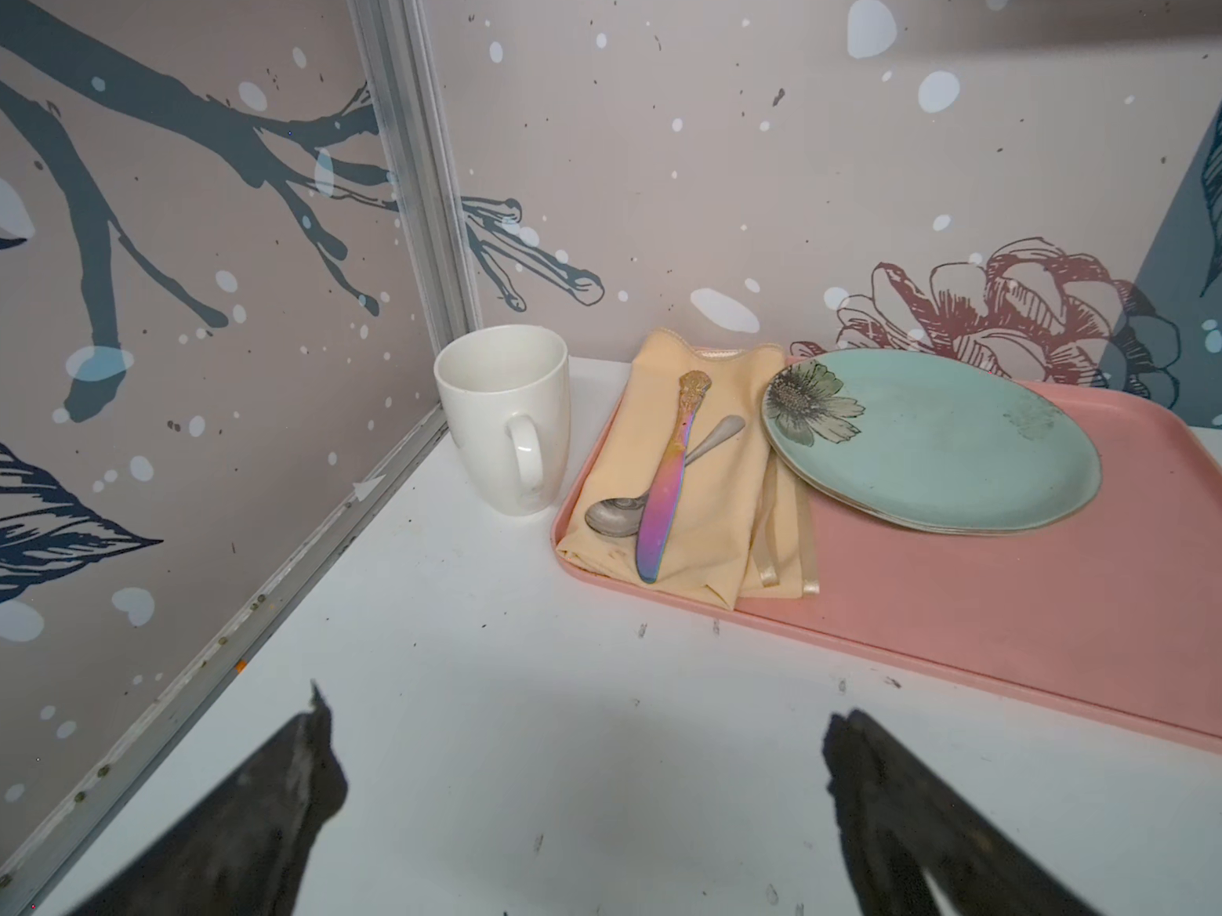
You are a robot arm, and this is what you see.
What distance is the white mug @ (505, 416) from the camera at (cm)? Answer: ~29.6 centimeters
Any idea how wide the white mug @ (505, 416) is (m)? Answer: ~0.072 meters
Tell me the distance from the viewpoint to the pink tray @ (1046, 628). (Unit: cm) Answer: ~26.5 centimeters
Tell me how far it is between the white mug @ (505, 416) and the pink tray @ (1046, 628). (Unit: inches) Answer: ~11.6 inches
